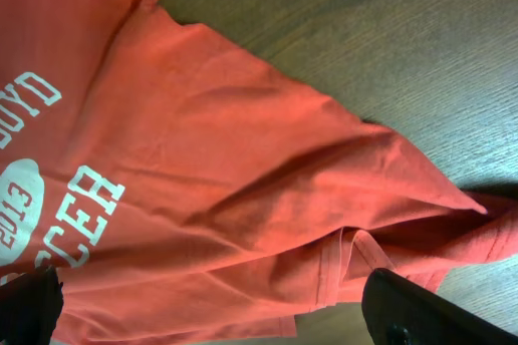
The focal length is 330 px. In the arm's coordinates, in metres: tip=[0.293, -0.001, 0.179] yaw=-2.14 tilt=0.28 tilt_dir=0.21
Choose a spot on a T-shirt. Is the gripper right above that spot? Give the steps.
T-shirt: pixel (117, 154)
Where the gripper would land: (257, 156)
Error right in the image ≈ -0.127 m
Error up in the image ≈ -0.004 m
Image right, in the arm's axes = (cos(yaw), sin(yaw)) = (cos(-2.14), sin(-2.14)) = (-0.539, -0.842)
Image up, in the arm's axes = (-sin(yaw), cos(yaw)) = (0.842, -0.539)
Move = error right × image right + error up × image up = -0.127 × (-0.539, -0.842) + (-0.004) × (0.842, -0.539) = (0.065, 0.109) m
Goal = tip + move = (0.293, -0.001) + (0.065, 0.109) = (0.358, 0.108) m
Length of the move = √(0.065² + 0.109²) = 0.127 m
Lined up (within 0.02 m)? 0.127 ≥ 0.02, so no
